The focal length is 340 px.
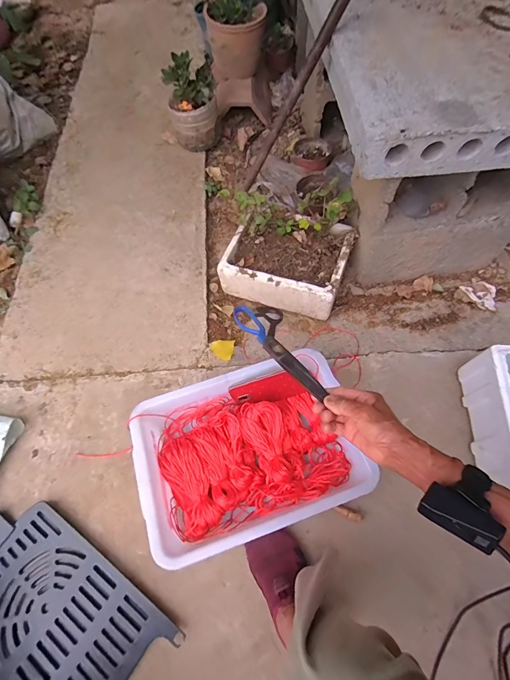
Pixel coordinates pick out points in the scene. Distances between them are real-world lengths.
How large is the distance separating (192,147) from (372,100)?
0.78m

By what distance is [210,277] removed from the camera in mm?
981

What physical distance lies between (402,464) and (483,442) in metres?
0.40

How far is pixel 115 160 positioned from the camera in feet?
3.93

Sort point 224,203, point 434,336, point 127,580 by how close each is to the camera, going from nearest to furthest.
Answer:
point 127,580 < point 434,336 < point 224,203

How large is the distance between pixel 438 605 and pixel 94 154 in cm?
157.3

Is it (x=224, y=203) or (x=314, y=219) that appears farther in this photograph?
(x=224, y=203)

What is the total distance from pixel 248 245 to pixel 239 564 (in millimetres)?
721

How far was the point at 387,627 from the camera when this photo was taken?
0.60m

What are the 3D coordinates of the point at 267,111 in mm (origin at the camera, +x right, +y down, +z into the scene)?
(46, -860, 1289)

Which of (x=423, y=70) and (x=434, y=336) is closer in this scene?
(x=423, y=70)

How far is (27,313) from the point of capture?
92.3 centimetres

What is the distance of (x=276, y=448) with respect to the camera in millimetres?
684

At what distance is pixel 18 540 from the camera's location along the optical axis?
0.66 metres

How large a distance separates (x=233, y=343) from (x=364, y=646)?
0.67 m

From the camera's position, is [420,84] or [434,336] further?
[434,336]

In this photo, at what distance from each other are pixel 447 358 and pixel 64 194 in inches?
49.12

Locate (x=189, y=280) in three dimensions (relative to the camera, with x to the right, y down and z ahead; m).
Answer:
(-0.183, -0.166, 0.961)

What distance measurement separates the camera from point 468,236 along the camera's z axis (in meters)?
0.85

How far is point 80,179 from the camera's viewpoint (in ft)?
3.81

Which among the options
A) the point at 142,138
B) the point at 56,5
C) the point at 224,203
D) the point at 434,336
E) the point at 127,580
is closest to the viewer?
the point at 127,580

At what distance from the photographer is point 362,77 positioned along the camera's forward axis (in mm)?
629

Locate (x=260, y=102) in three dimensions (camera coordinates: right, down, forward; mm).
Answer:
(21, -874, 1260)
